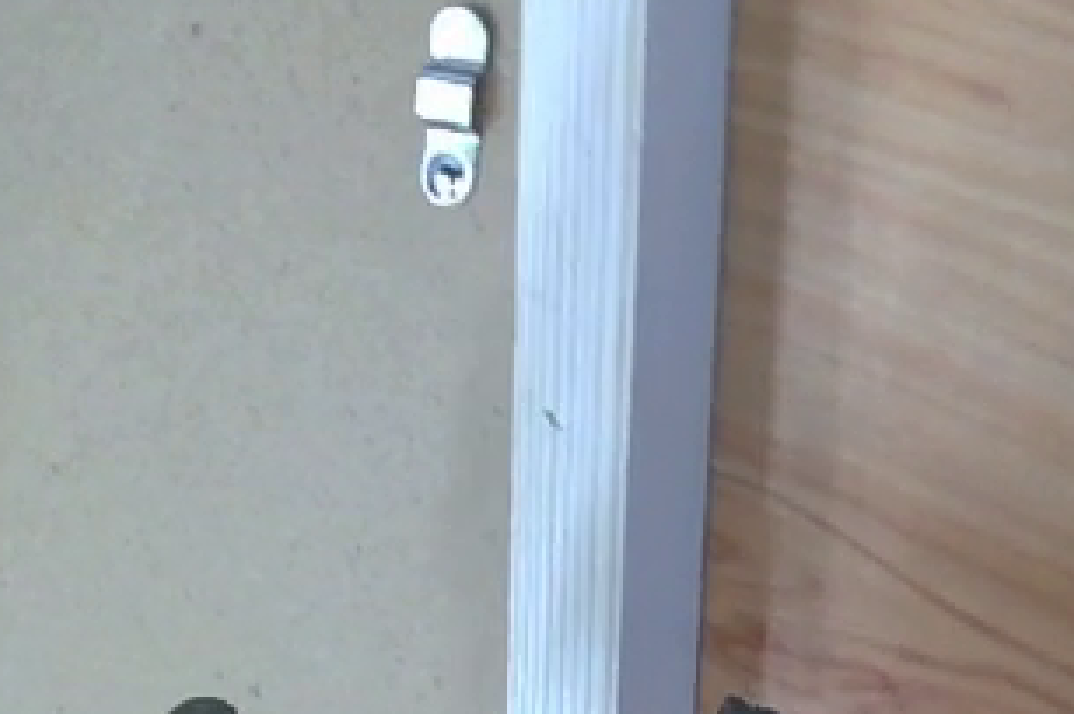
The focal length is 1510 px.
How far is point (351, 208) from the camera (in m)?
0.193
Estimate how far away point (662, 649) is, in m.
0.183
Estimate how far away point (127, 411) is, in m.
0.221
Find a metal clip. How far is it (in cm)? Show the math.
Position in the image: (446, 96)
Edge pixels: (439, 205), (459, 6)
Size in pixels = sqrt((459 - 439)**2 + (205 - 6)**2) = 200 px
Physical size ~ 2.3 cm
Depth = focal length * physical size / size in pixels = 1510 * 2.3 / 200 = 17.4 cm
